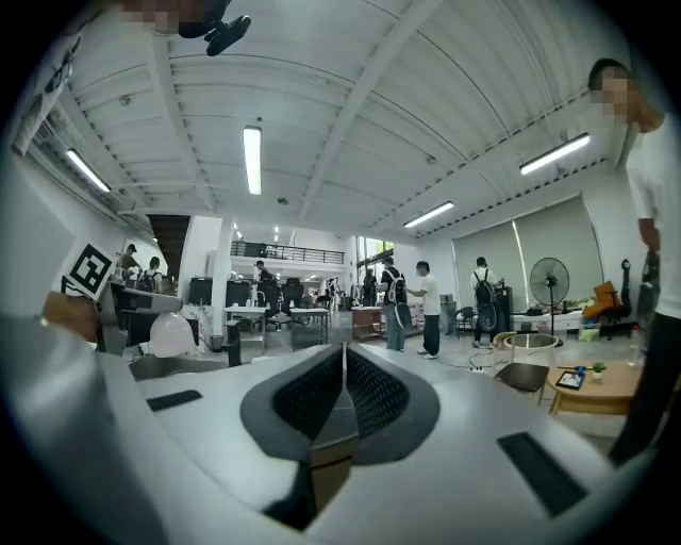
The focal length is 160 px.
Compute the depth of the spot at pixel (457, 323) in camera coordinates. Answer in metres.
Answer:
It's roughly 4.03 meters from the lens.
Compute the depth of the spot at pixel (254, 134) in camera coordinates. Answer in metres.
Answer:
1.37 meters.
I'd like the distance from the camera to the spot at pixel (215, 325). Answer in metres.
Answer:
2.77 meters, roughly.
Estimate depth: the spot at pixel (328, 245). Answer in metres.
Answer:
Depth: 6.58 meters.
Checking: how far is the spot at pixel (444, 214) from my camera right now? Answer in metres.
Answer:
3.72 meters from the camera.
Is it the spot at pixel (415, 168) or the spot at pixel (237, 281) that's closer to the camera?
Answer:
It's the spot at pixel (415, 168).
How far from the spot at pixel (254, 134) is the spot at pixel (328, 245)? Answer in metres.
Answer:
Best guess: 5.26 meters.
